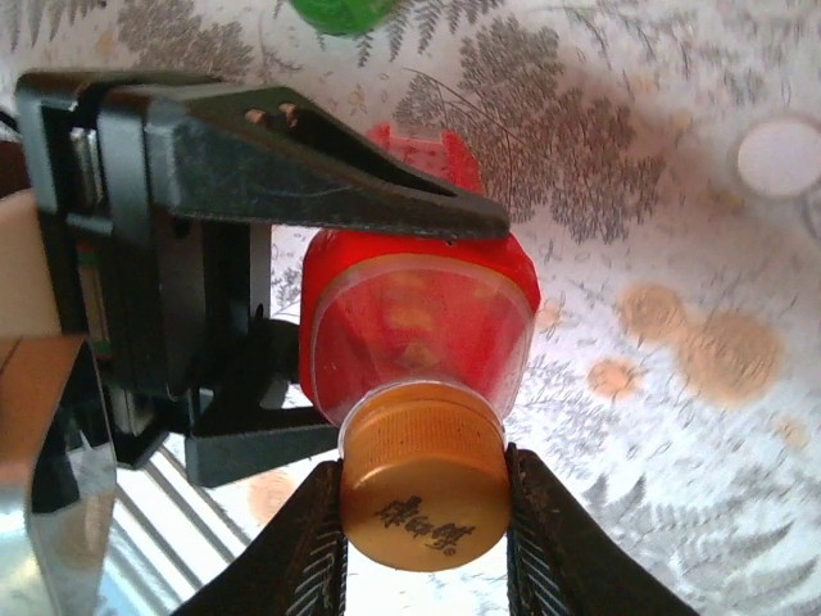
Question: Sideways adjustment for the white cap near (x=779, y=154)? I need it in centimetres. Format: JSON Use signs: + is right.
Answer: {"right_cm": 17.7}

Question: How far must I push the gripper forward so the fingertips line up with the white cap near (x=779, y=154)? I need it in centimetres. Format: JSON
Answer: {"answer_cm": 18.0}

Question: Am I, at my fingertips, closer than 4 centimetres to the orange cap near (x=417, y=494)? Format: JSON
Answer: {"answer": true}

